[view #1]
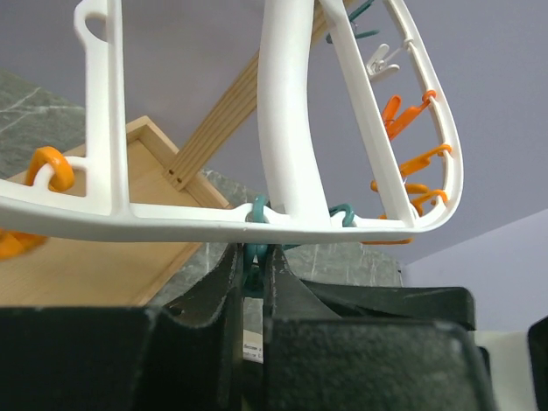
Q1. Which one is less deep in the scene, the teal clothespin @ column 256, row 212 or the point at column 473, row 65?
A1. It's the teal clothespin @ column 256, row 212.

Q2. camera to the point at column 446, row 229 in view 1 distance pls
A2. 93 centimetres or so.

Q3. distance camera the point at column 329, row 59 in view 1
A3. I'd estimate 54 centimetres.

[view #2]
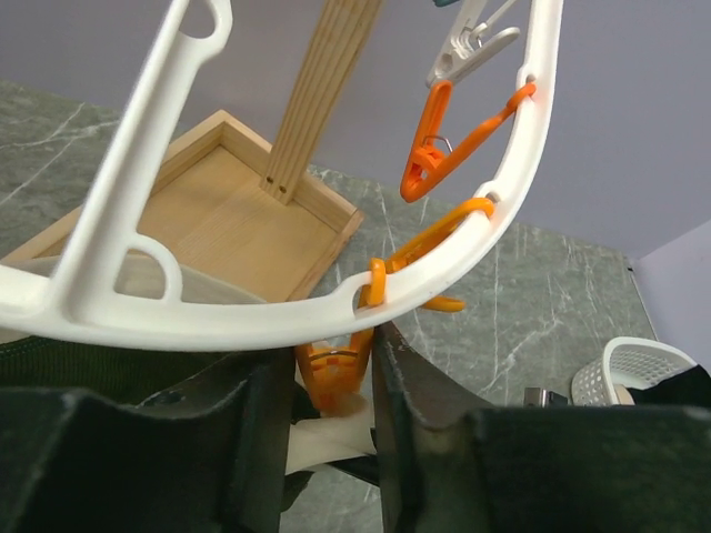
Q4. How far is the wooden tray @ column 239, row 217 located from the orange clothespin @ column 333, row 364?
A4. roughly 45 centimetres

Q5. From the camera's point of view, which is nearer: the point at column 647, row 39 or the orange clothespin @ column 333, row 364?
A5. The orange clothespin @ column 333, row 364.

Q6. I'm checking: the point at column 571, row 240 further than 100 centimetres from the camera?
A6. No

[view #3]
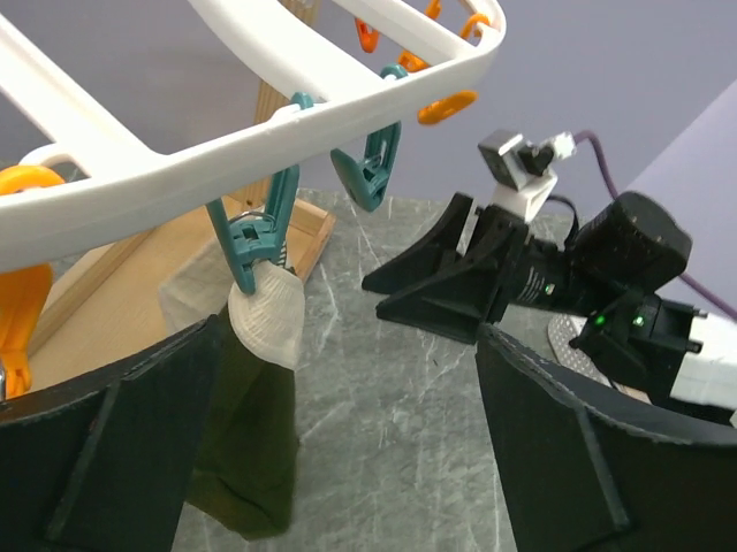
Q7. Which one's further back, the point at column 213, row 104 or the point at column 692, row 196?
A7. Looks like the point at column 692, row 196.

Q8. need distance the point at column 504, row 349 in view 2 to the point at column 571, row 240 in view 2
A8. I get 34 centimetres.

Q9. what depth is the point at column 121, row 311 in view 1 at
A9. The camera is 3 centimetres from the point at column 121, row 311 in view 1.

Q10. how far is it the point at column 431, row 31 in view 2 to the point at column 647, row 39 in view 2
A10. approx 26 centimetres

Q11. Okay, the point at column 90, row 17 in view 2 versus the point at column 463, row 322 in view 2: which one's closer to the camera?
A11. I'd say the point at column 90, row 17 in view 2.

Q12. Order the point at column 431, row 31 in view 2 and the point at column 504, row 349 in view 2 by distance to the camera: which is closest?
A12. Going with the point at column 431, row 31 in view 2.

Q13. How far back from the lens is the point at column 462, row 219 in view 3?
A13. I'd say 39 centimetres.

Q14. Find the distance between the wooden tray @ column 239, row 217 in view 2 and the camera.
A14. Its depth is about 55 centimetres.

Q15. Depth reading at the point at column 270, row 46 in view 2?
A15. That's 50 centimetres.

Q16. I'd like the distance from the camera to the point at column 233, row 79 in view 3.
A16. It's roughly 61 centimetres from the lens.

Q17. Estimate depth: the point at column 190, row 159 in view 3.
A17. 12 centimetres, roughly.

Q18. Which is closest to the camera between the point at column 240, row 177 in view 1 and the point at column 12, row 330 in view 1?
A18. The closer one is the point at column 12, row 330 in view 1.

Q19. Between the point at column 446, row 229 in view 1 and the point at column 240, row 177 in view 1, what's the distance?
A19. 58 centimetres

